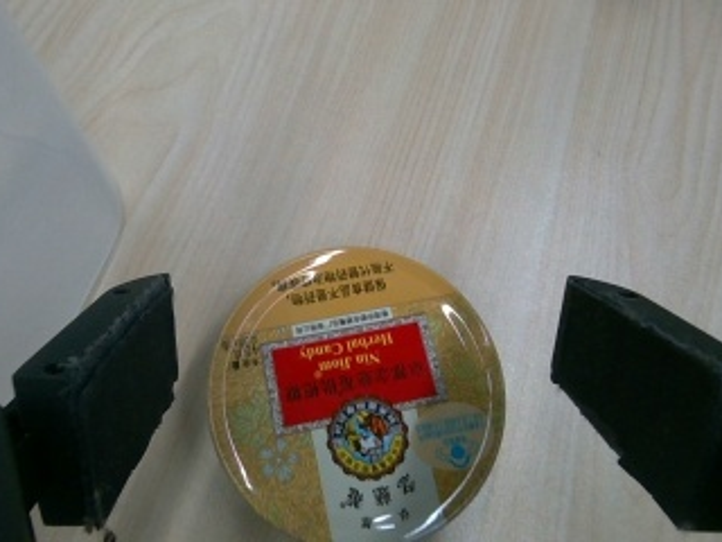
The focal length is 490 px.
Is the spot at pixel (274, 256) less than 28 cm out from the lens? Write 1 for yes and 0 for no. 1
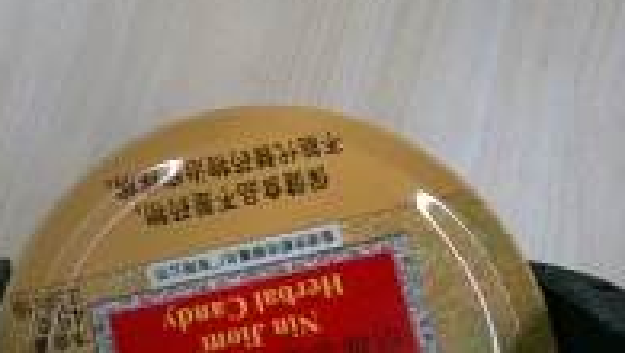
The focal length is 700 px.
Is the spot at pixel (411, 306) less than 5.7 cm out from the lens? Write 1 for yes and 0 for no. 0
